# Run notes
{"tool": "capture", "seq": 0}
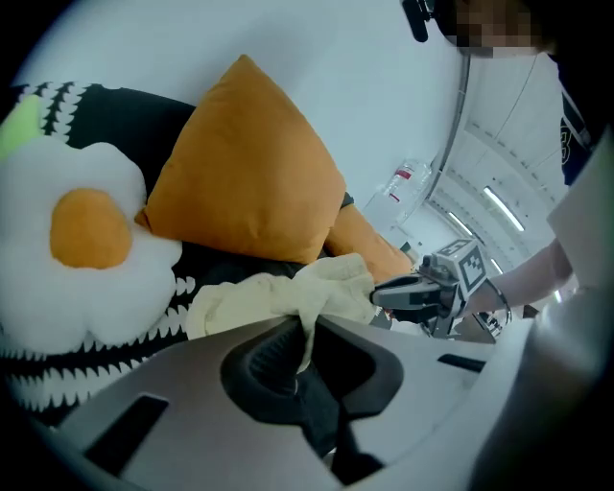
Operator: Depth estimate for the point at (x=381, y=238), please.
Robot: about 72.9 cm
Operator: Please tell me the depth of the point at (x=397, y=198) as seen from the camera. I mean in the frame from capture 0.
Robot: about 117.9 cm
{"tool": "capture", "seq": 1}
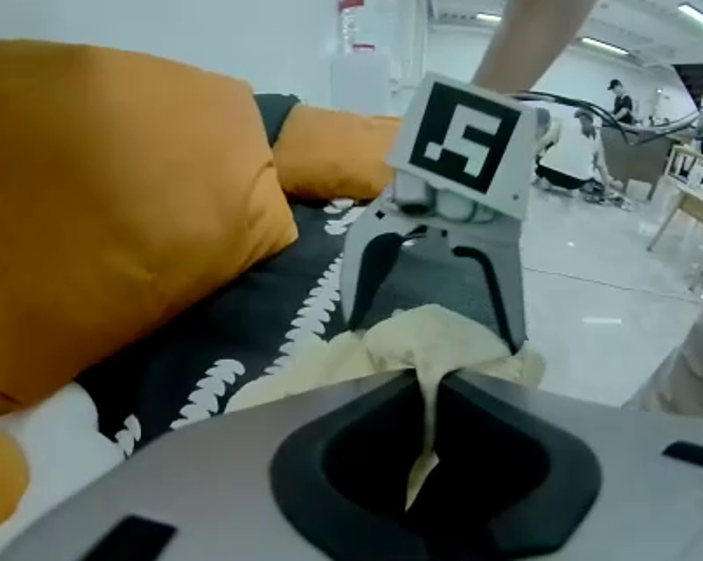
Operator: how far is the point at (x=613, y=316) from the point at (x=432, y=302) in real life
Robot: about 96.4 cm
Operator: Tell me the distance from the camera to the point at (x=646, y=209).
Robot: about 142.3 cm
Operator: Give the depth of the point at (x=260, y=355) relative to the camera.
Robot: about 32.6 cm
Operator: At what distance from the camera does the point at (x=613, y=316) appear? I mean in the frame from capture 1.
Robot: about 70.6 cm
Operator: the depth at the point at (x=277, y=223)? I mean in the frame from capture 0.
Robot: about 33.5 cm
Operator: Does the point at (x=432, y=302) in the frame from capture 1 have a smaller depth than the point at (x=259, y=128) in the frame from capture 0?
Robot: nope
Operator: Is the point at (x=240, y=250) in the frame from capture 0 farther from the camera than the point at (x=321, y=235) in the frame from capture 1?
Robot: nope
